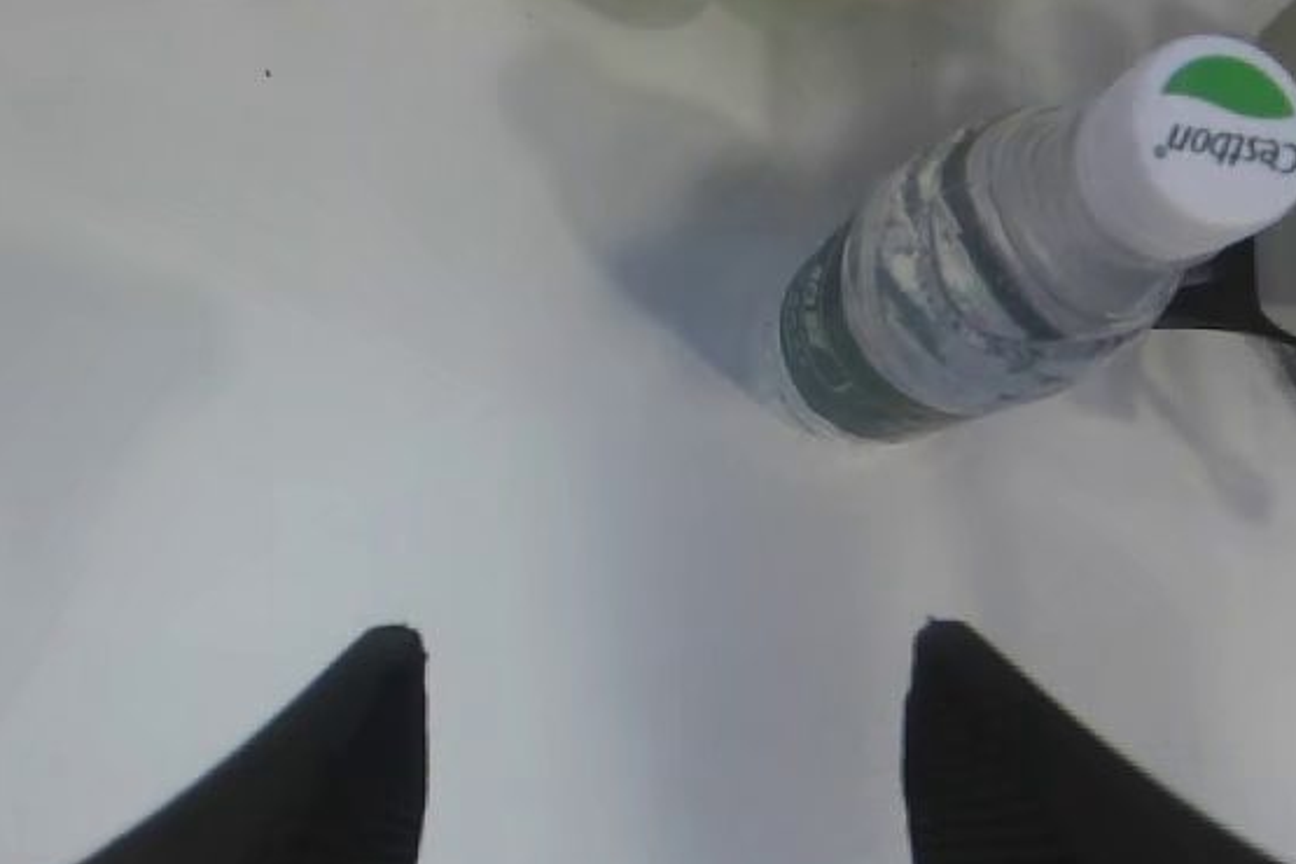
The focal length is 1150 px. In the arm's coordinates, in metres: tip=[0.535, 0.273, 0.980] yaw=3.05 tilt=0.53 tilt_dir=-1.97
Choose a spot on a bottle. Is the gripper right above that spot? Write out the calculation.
Bottle: at (1028, 244)
Spot straight below the gripper: (531, 615)
Gap right in the picture ≈ 0.078 m
Gap up in the picture ≈ 0.072 m
Picture right, in the arm's axes = (cos(yaw), sin(yaw)) = (cos(3.05), sin(3.05)) = (-0.996, 0.091)
Picture up, in the arm's axes = (-sin(yaw), cos(yaw)) = (-0.091, -0.996)
Move = gap right · picture right + gap up · picture up = 0.078 · (-0.996, 0.091) + 0.072 · (-0.091, -0.996) = (-0.084, -0.065) m
Target = tip + move = (0.535, 0.273) + (-0.084, -0.065) = (0.451, 0.208) m
Distance to move = √((-0.084)² + (-0.065)²) = 0.106 m
Lined up (within 0.02 m)? 0.106 ≥ 0.02, so no
